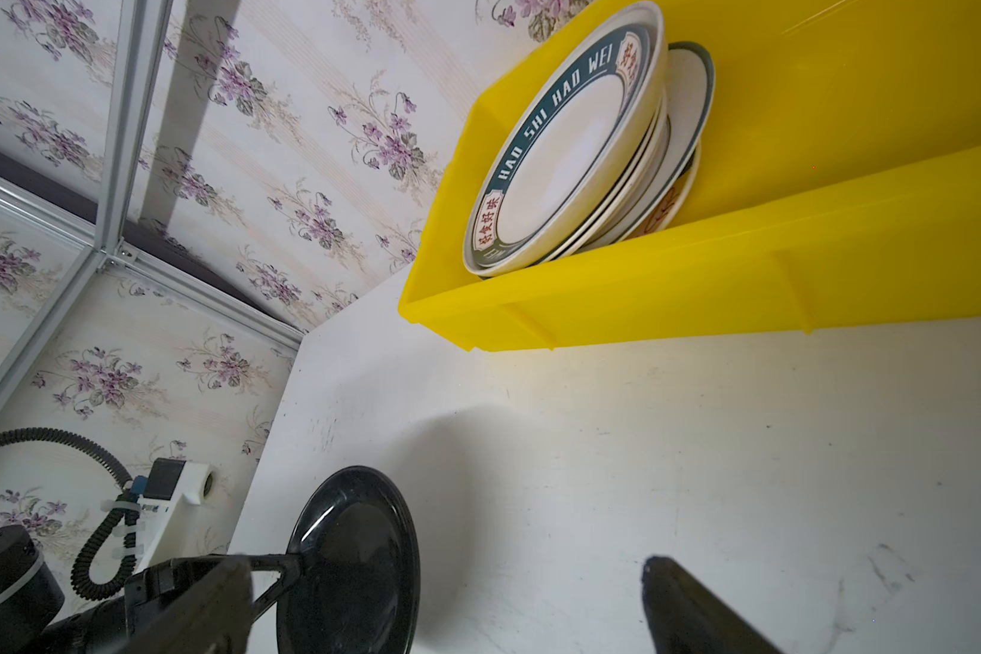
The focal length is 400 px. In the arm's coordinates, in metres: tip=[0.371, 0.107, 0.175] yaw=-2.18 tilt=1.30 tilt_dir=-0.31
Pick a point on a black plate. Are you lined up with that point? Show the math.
Black plate: at (347, 613)
Going straight down, the gripper lands at: (706, 637)
Error right in the image: about -0.210 m
Error up in the image: about 0.028 m
Image right, in the arm's axes = (cos(yaw), sin(yaw)) = (cos(-2.18), sin(-2.18)) = (-0.572, -0.820)
Image up, in the arm's axes = (-sin(yaw), cos(yaw)) = (0.820, -0.572)
Move = error right * image right + error up * image up = -0.210 * (-0.572, -0.820) + 0.028 * (0.820, -0.572) = (0.143, 0.156) m
New position = tip + move = (0.371, 0.107) + (0.143, 0.156) = (0.514, 0.263) m
Distance to move = sqrt(0.143^2 + 0.156^2) = 0.212 m
Lined up (within 0.02 m)? 0.212 >= 0.02, so no
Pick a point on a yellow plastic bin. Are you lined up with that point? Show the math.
Yellow plastic bin: at (844, 217)
Going straight down, the gripper lands at: (706, 637)
Error right in the image: about 0.113 m
Error up in the image: about 0.090 m
Image right, in the arm's axes = (cos(yaw), sin(yaw)) = (cos(-2.18), sin(-2.18)) = (-0.572, -0.820)
Image up, in the arm's axes = (-sin(yaw), cos(yaw)) = (0.820, -0.572)
Move = error right * image right + error up * image up = 0.113 * (-0.572, -0.820) + 0.090 * (0.820, -0.572) = (0.009, -0.144) m
New position = tip + move = (0.371, 0.107) + (0.009, -0.144) = (0.380, -0.037) m
Distance to move = sqrt(0.009^2 + (-0.144)^2) = 0.144 m
Lined up (within 0.02 m)? 0.144 >= 0.02, so no
